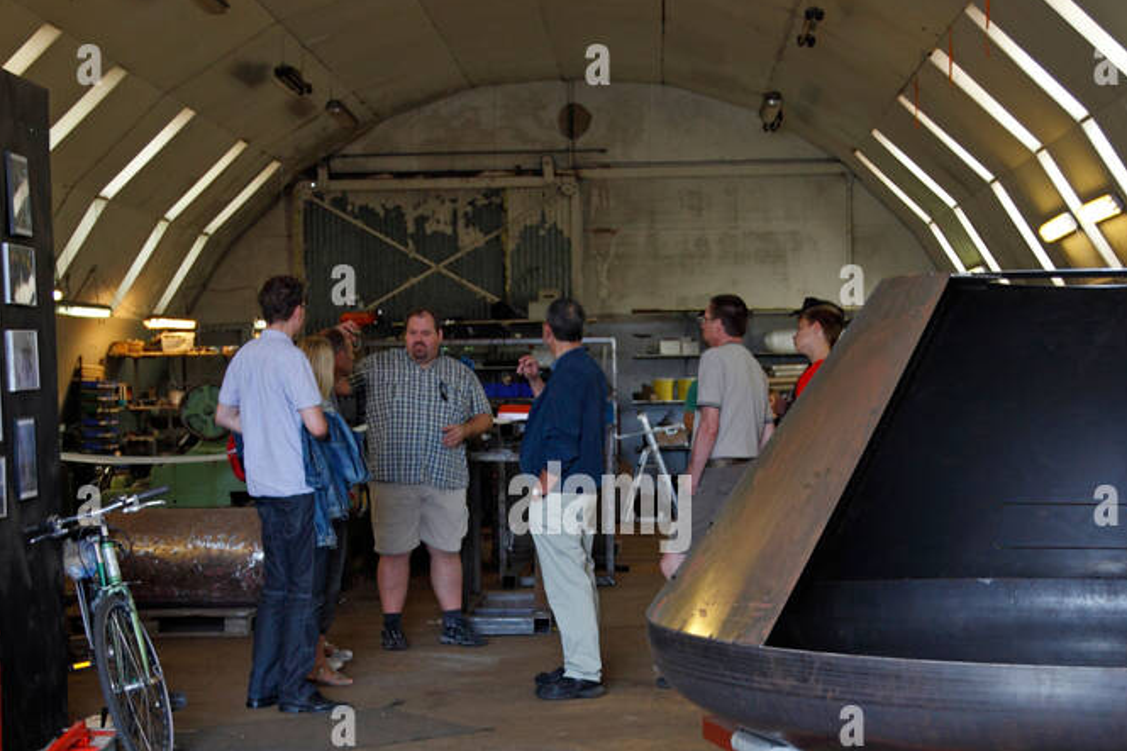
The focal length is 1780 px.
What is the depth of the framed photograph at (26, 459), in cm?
655.5
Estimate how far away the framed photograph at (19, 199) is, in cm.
650.8
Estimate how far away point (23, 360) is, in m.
6.55
